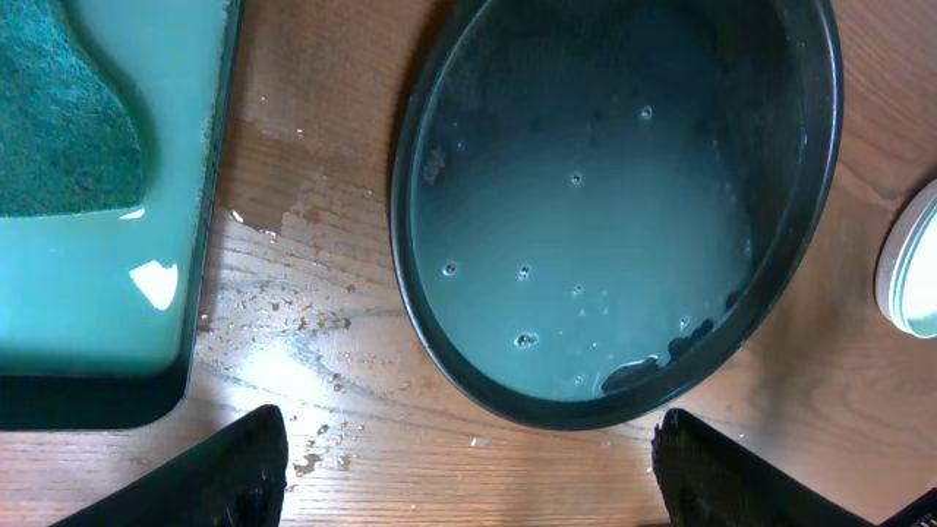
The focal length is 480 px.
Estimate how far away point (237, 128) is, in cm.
22.8
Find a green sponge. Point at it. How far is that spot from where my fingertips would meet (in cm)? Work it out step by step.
Where the fingertips would meet: at (471, 432), depth: about 9.5 cm
Green sponge: at (66, 119), depth: about 18.9 cm
Forward = object depth - fingertip depth = 18.9 - 9.5 = 9.4 cm
Right of the fingertips: about -16.4 cm
Down from the fingertips: about -9.2 cm
Straight-line distance = sqrt(forward^2 + right^2 + down^2) = sqrt(9.4^2 + (-16.4)^2 + (-9.2)^2) = 21.0 cm
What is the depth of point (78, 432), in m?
0.221
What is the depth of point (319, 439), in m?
0.301
